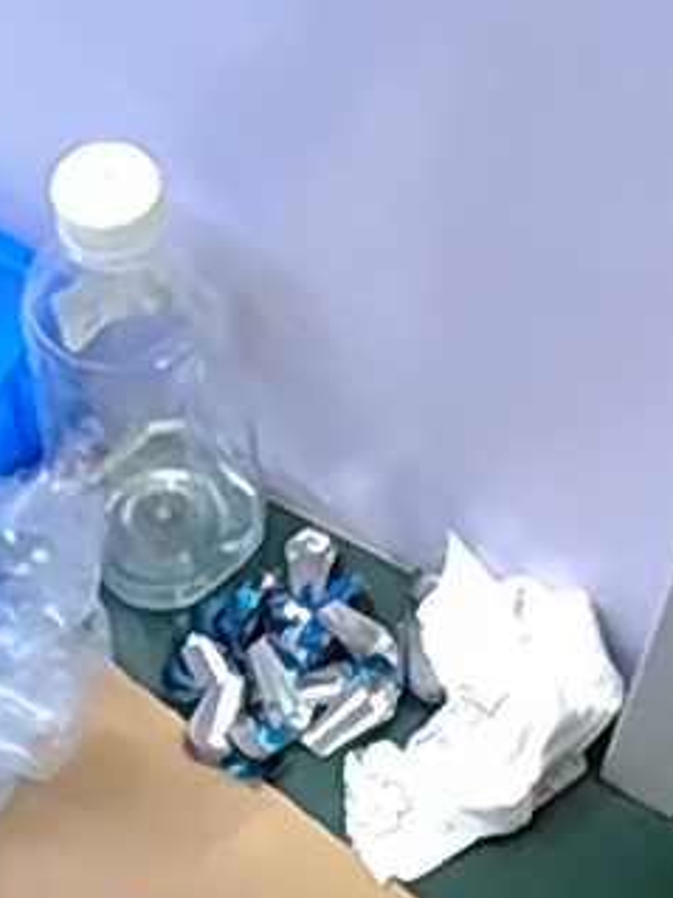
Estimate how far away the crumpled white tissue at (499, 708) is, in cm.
56.9
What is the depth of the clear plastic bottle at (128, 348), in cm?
55.8
